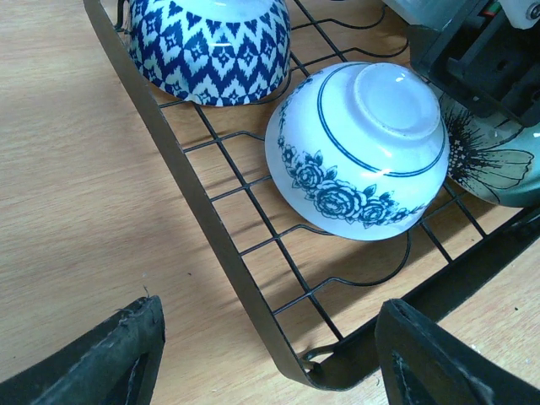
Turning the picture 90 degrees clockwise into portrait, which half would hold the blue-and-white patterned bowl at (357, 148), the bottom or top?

bottom

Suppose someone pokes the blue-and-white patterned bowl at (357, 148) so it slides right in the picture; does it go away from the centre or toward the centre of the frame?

away from the centre

